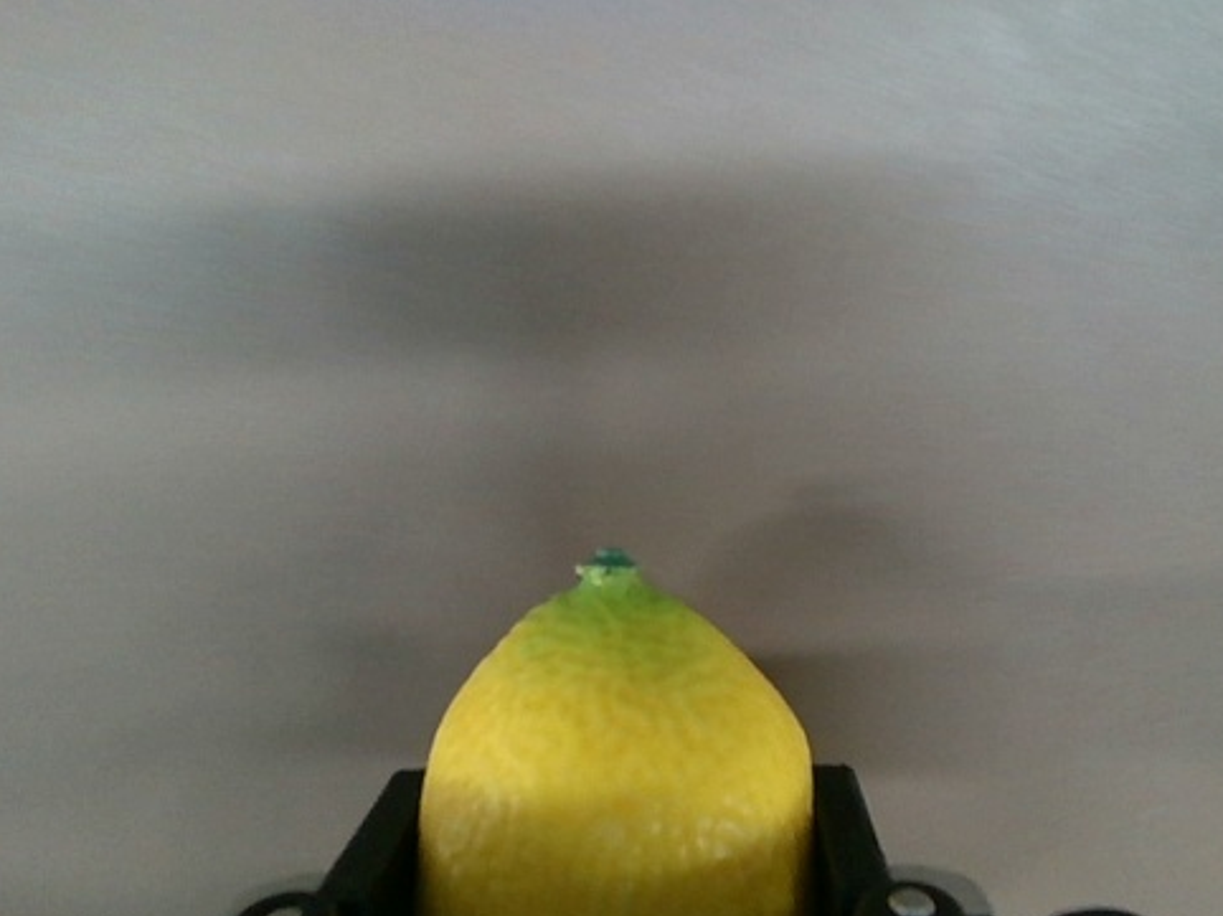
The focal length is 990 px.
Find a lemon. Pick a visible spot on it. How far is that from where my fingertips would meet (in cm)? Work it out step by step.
Where the fingertips would meet: at (624, 805), depth ≈ 16.4 cm
Lemon: at (617, 813), depth ≈ 12.4 cm
Ahead = object depth - fingertip depth = 12.4 - 16.4 = -4.0 cm
Right of the fingertips ≈ 0.2 cm
Down from the fingertips ≈ -1.4 cm
Straight-line distance = sqrt(ahead^2 + right^2 + down^2) = sqrt((-4.0)^2 + 0.2^2 + (-1.4)^2) = 4.2 cm
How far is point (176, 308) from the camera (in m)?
0.19
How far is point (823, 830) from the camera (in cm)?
13.5
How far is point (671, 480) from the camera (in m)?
0.19
